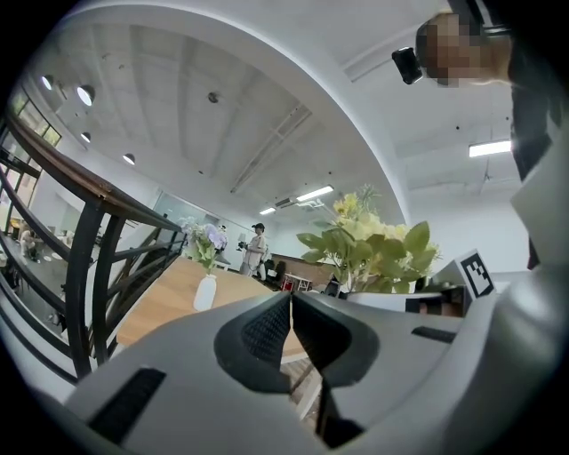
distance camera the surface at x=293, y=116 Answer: 187 cm
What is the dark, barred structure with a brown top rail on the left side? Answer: A railing
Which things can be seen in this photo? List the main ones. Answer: Gripper, flowers, white vase, table, railing, ceiling lights, people
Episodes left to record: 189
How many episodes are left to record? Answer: 189 episodes
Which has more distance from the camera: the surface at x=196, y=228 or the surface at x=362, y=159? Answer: The surface at x=362, y=159
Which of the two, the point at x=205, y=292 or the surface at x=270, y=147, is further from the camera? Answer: The surface at x=270, y=147
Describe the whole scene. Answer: A fisheye view looks past a gripper's dark jaws into a bright indoor space with a white ceiling and lights. Flowers and leafy greenery stand ahead, with a dark railing on the left. A person stands in the background, and someone's pixelated head is at the upper right.
